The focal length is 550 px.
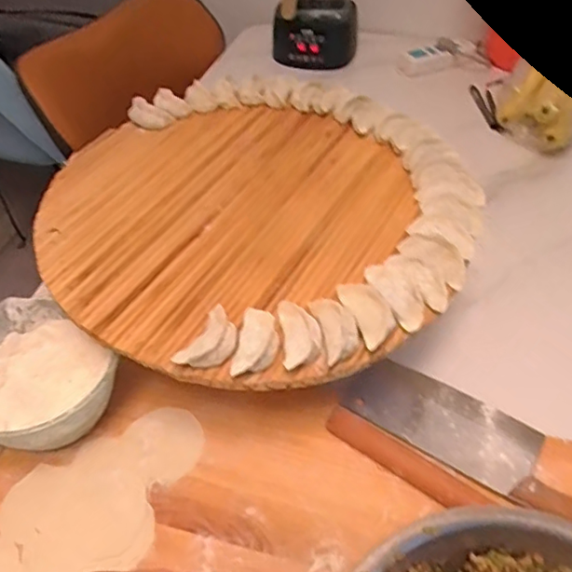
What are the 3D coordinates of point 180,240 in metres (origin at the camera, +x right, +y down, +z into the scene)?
(-0.109, -0.046, 0.565)

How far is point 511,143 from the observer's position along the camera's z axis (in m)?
0.933

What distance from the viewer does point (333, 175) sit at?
638mm

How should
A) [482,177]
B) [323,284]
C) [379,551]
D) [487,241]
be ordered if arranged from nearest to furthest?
[379,551] → [323,284] → [487,241] → [482,177]

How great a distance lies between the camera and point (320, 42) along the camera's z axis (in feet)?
3.450

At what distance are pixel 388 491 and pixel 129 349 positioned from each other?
268mm

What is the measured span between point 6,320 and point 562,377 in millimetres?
601

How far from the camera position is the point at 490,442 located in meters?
0.542

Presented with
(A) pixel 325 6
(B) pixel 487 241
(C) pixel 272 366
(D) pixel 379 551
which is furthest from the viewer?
(A) pixel 325 6

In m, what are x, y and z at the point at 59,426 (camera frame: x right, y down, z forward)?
(-0.200, 0.124, 0.485)

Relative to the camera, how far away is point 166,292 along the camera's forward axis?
52.0 cm

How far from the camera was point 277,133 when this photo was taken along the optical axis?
0.694 metres

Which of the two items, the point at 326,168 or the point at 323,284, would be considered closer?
the point at 323,284

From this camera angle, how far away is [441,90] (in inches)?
40.62

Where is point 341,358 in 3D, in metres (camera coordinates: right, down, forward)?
(0.047, 0.061, 0.462)

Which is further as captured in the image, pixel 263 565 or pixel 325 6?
pixel 325 6

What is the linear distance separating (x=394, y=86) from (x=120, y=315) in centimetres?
76.5

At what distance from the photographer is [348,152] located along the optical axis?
0.667 m

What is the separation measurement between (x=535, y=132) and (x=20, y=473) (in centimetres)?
88.3

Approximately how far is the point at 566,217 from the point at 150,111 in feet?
1.939

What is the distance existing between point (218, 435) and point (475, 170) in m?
0.578

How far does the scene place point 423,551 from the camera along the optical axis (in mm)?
422

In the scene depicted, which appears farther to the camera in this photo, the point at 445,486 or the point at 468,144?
the point at 468,144
